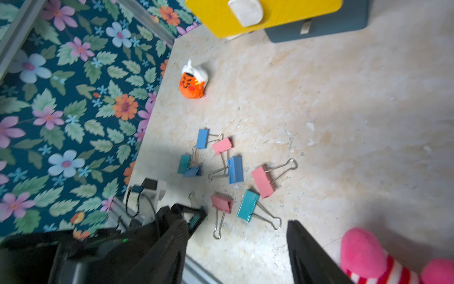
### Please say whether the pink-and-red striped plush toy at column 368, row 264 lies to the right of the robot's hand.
yep

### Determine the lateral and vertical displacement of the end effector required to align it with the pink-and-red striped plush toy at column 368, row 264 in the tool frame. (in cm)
12.6 centimeters to the right and 8.0 centimeters down

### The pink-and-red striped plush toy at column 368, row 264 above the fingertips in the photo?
nope

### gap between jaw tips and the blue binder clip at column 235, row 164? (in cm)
24.1 centimeters

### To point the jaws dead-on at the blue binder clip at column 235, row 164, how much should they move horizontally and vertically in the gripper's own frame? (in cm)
0.1 centimeters to the right and 10.7 centimeters down

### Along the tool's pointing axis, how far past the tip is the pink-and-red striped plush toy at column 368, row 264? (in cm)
2.3 centimeters

